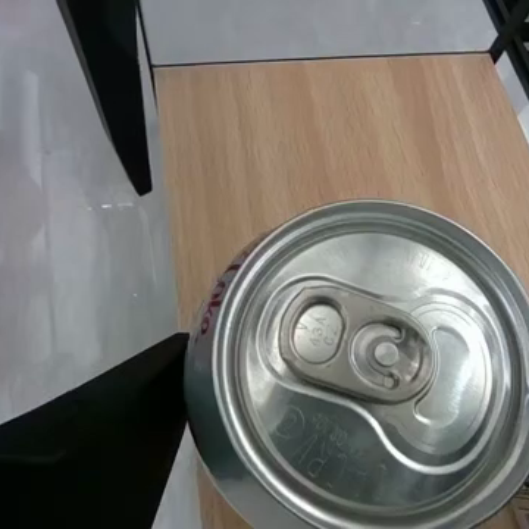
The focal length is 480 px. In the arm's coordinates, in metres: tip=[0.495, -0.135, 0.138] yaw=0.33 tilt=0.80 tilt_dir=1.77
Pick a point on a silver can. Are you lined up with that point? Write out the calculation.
Silver can: pixel (369, 369)
Spot straight below the gripper: (337, 351)
Error right in the image ~ -0.002 m
Error up in the image ~ -0.011 m
Image right, in the arm's axes = (cos(yaw), sin(yaw)) = (cos(0.33), sin(0.33)) = (0.946, 0.324)
Image up, in the arm's axes = (-sin(yaw), cos(yaw)) = (-0.324, 0.946)
Move = error right * image right + error up * image up = -0.002 * (0.946, 0.324) + (-0.011) * (-0.324, 0.946) = (0.002, -0.011) m
Target = tip + move = (0.495, -0.135) + (0.002, -0.011) = (0.497, -0.146) m
Distance to move = sqrt(0.002**2 + (-0.011)**2) = 0.011 m
Lined up (within 0.02 m)? 0.011 < 0.02, so yes
